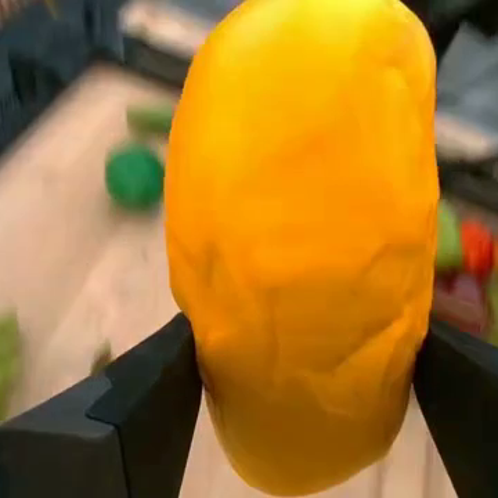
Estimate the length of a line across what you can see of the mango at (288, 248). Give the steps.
Actual span ≈ 5.2 cm
Opposite edges: (168, 248), (435, 248)
Span in the image = 435 - 168 = 267 px
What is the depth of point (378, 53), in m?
0.07
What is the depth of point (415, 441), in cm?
43.9
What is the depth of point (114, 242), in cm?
48.5
